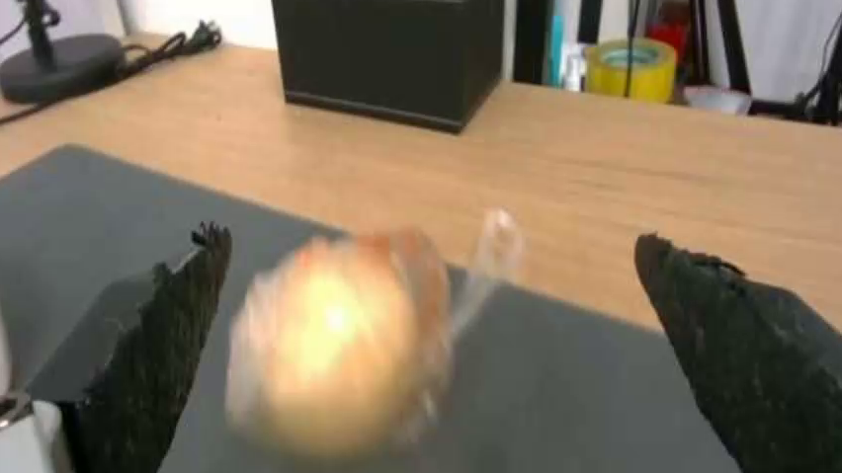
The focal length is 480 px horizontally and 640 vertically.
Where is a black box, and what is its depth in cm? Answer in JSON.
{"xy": [390, 36], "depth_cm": 41.9}
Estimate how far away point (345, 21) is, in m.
0.434
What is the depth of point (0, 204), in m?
0.400
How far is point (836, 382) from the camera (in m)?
0.072
